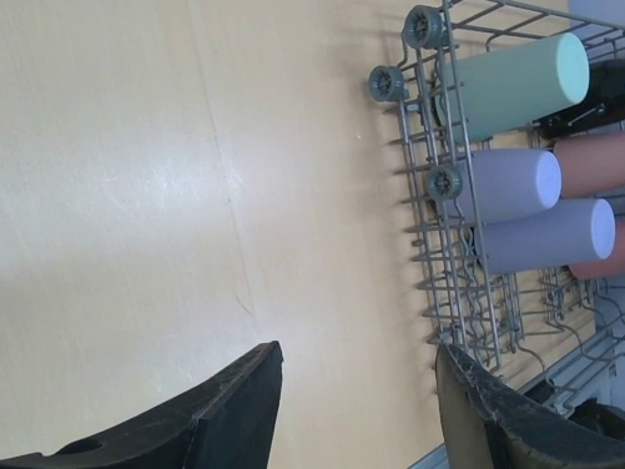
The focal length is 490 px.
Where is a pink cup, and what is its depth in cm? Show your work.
Pixel: (596, 161)
Edge pixels: (610, 134), (619, 187)
Span in the image = sqrt((619 - 610)^2 + (187 - 134)^2) = 54 px
Physical span: about 6.7 cm
Depth = focal length * physical span / span in the image = 490 * 6.7 / 54 = 60.8 cm
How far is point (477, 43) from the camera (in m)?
0.555
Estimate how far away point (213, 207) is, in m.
0.351
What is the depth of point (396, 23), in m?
0.469
